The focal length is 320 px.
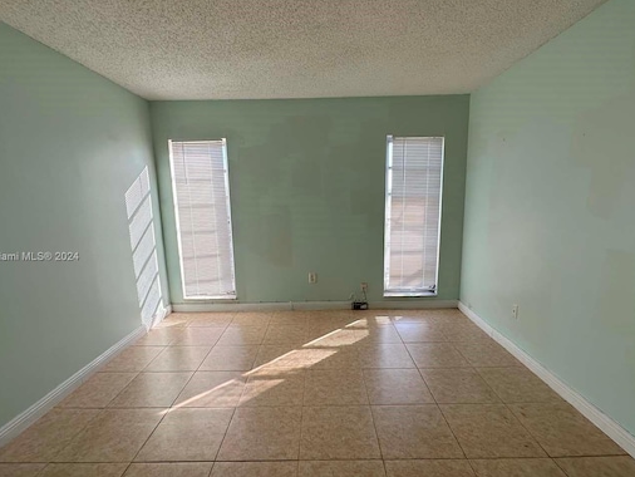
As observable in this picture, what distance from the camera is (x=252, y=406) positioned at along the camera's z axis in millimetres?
2040

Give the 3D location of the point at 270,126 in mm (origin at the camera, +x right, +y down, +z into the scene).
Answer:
(-522, -1232, 3619)

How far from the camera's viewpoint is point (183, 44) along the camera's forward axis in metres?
2.26

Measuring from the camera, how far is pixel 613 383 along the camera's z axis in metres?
1.72

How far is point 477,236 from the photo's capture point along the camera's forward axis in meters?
3.40

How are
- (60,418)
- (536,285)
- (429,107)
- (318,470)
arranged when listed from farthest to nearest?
(429,107)
(536,285)
(60,418)
(318,470)

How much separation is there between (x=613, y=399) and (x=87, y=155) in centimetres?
392

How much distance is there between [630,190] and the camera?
1.65m

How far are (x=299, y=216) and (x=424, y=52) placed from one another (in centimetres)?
199

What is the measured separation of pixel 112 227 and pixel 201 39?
172 cm

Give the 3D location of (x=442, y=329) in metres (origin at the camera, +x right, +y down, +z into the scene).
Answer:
(1.29, 0.95, 3.22)

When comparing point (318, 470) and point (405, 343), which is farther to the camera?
point (405, 343)

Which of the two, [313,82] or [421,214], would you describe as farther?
[421,214]

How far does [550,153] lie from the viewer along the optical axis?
2.26 metres

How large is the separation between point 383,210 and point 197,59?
2.30 metres

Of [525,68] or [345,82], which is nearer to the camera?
[525,68]

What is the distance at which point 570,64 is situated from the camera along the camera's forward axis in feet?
6.84

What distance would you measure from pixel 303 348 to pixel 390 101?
2.78 meters

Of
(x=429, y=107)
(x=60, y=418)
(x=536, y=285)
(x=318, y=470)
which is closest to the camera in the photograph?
(x=318, y=470)

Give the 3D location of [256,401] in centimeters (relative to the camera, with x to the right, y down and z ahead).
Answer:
(-41, 111, 209)

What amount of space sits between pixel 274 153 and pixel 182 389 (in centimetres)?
253

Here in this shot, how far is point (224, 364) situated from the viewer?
260 centimetres

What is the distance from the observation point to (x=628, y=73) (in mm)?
1685
